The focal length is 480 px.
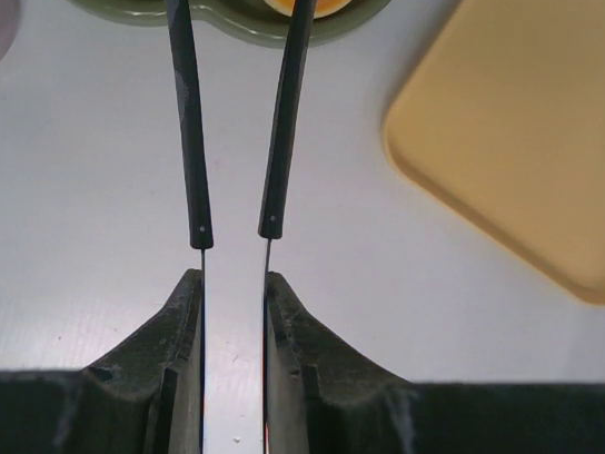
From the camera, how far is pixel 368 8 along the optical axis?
0.293 meters

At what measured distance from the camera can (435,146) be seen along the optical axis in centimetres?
32.6

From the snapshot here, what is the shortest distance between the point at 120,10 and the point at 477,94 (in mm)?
227

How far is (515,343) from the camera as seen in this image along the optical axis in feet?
1.211

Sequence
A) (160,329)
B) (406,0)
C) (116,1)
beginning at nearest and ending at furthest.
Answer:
(160,329) → (116,1) → (406,0)

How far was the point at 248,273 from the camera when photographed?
0.318 meters

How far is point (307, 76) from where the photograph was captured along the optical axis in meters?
0.302

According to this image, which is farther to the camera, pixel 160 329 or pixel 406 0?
pixel 406 0

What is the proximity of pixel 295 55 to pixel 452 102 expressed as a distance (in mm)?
222

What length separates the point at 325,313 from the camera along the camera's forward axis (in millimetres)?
334

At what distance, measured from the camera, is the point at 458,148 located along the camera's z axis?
330 mm

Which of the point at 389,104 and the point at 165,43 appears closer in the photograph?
the point at 165,43

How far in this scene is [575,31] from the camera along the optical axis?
33.1 cm

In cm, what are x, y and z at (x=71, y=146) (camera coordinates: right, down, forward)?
(-14.2, -5.0, 28.0)

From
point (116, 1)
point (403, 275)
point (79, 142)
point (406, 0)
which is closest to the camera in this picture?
point (116, 1)

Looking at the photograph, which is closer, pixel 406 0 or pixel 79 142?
pixel 79 142

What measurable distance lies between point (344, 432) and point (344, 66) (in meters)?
0.284

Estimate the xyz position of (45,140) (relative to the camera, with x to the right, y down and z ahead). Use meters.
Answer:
(-0.158, -0.053, 0.276)

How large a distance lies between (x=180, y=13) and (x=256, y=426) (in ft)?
0.965

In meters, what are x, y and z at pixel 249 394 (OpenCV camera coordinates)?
(-0.038, 0.118, 0.334)

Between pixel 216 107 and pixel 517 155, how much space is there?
0.203m

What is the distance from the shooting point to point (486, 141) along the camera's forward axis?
0.333 m

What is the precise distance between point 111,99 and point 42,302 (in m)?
0.138
